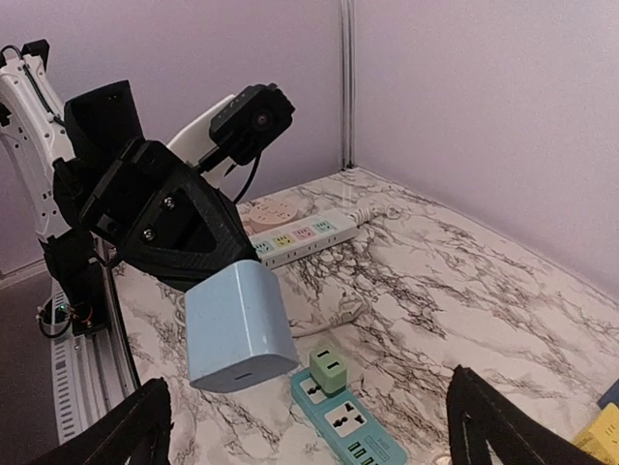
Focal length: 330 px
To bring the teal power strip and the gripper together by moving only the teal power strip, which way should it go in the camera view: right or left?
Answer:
left
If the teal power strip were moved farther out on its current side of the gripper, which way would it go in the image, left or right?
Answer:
right
